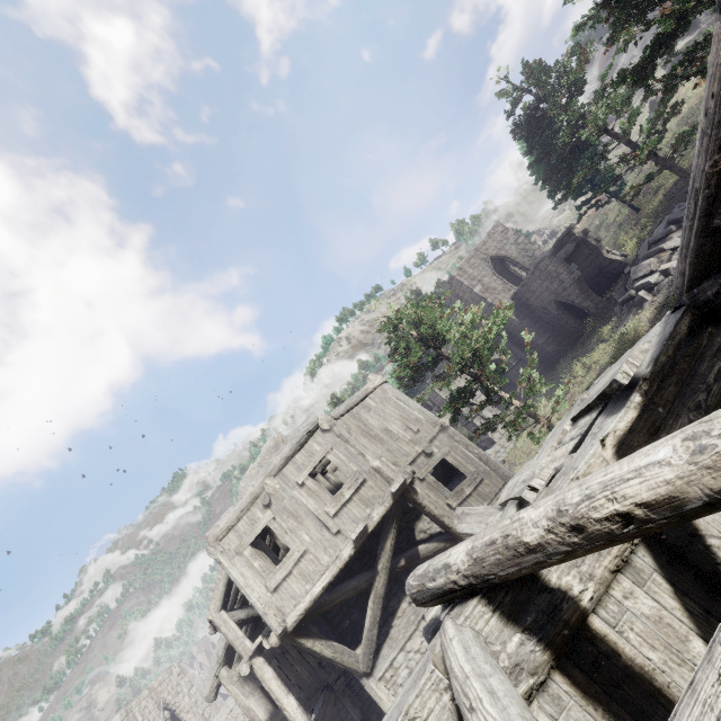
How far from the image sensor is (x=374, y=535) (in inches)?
446

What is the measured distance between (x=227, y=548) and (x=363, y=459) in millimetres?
4335

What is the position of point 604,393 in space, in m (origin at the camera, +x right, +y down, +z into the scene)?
(2.77, 0.38, 4.10)

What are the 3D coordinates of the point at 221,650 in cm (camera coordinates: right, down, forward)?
(-501, 1044, 1298)

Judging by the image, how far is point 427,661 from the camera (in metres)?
3.36

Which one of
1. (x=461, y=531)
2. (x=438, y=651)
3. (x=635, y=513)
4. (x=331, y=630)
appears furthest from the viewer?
(x=331, y=630)

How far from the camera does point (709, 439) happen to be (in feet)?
5.97

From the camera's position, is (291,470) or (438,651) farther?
(291,470)

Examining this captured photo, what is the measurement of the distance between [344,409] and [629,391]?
9.52 meters

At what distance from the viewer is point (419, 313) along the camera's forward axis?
15.0 meters

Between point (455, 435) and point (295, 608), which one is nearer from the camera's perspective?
point (295, 608)

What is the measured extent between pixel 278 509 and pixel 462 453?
6034mm

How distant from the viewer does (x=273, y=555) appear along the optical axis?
455 inches

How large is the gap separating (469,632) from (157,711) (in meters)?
30.2

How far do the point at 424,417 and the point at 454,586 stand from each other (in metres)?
8.85

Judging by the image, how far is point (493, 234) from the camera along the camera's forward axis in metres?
27.8

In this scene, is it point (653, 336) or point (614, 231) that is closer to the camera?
point (653, 336)

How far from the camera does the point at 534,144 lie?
18.3m

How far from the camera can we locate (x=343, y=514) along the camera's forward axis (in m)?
9.56

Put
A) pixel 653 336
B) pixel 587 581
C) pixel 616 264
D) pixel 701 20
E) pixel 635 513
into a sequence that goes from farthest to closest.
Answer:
pixel 701 20
pixel 616 264
pixel 653 336
pixel 587 581
pixel 635 513

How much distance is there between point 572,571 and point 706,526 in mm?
1441

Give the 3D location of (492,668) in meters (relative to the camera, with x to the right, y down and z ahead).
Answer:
(0.94, 2.19, 2.56)

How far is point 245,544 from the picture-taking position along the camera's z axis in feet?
31.5
